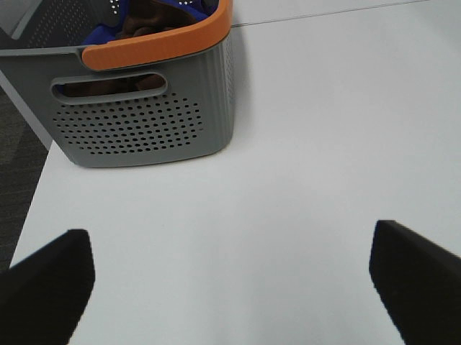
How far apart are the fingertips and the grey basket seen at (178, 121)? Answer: 0.314 m
